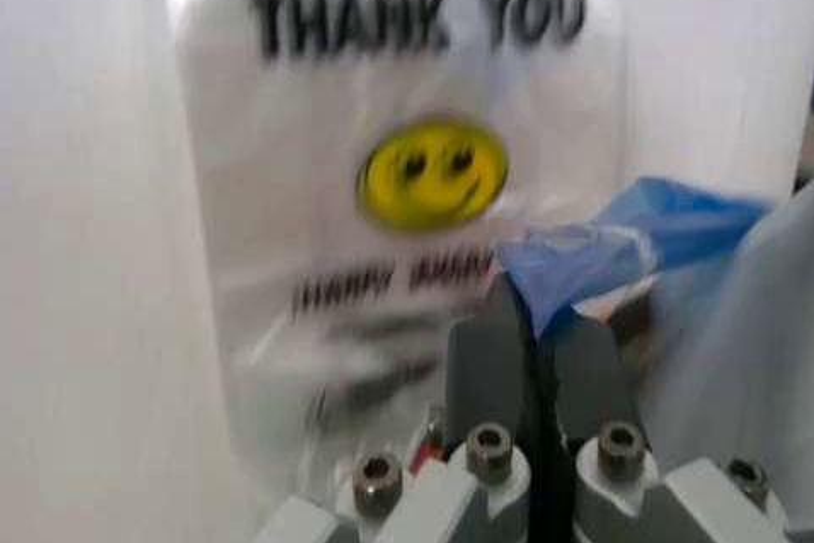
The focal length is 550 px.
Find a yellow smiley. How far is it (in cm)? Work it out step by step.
Position in the image: (438, 172)
Edges: (360, 174), (506, 174)
Size in pixels = 506 − 360 = 146 px
Physical size ≈ 11.2 cm
Distance from the camera = focal length × physical size ÷ size in pixels = 550 × 11.2 ÷ 146 = 42.2 cm
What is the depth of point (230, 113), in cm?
33.9
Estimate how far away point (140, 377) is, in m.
0.389
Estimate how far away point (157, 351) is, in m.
0.390
